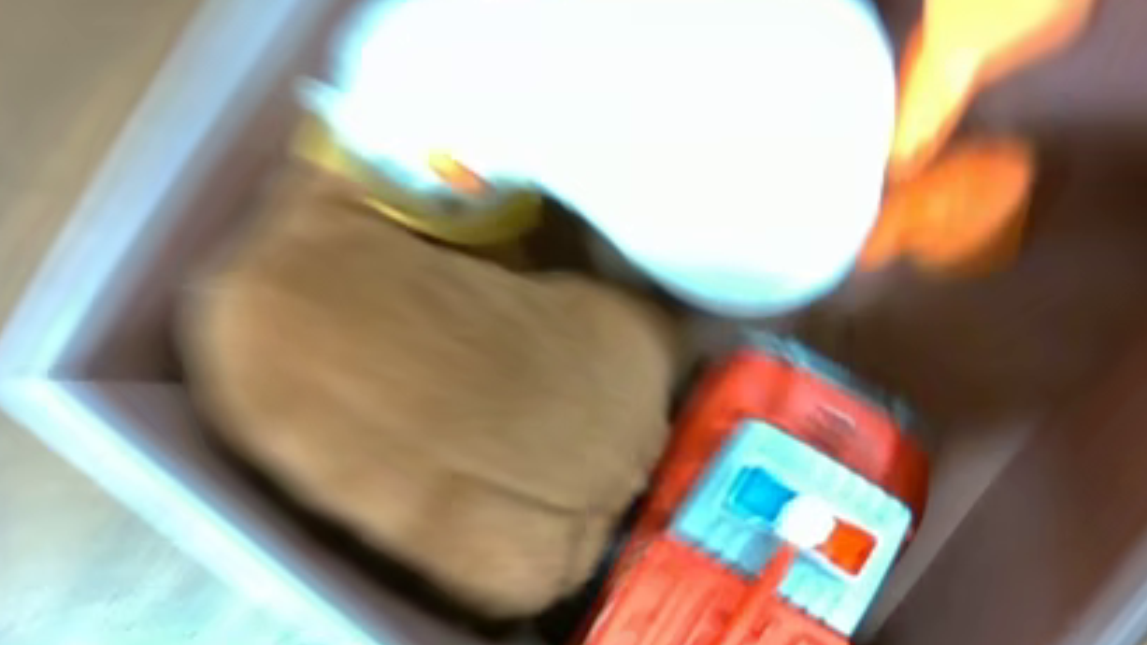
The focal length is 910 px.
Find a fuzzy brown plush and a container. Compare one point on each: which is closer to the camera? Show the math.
Fuzzy brown plush: at (433, 385), depth ≈ 19.0 cm
Container: at (1106, 371), depth ≈ 22.7 cm
Depths: 19.0 < 22.7
Closer: fuzzy brown plush
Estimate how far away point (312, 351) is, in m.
0.187
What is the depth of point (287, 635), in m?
0.267
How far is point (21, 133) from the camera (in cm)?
27.7
